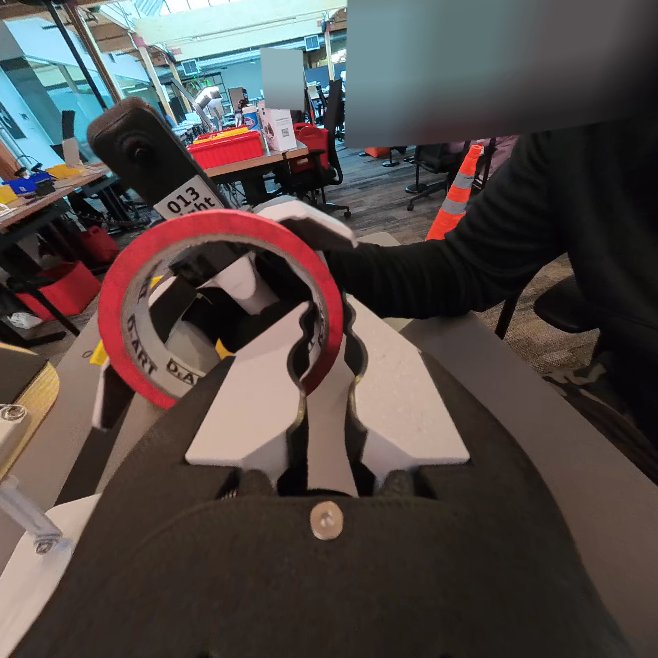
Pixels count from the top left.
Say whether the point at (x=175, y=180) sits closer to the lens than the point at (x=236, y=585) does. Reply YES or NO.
NO
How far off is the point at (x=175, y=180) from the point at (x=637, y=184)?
Approximately 14.2 inches.
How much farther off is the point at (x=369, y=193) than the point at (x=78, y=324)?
About 49.1 inches.
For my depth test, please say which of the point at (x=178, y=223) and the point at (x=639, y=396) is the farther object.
I'd go with the point at (x=639, y=396).
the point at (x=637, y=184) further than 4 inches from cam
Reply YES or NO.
YES
